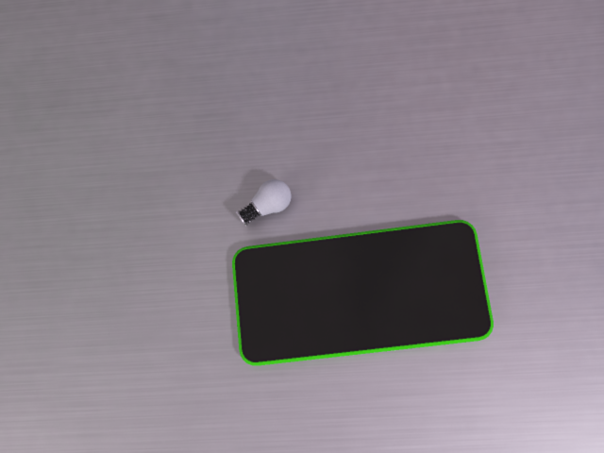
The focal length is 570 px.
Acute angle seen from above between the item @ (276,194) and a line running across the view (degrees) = 35
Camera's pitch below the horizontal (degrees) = 76
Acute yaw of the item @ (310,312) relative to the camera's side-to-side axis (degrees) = 6
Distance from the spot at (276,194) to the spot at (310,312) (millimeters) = 74
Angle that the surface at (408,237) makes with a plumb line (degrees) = 90
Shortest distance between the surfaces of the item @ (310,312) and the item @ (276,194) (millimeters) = 12
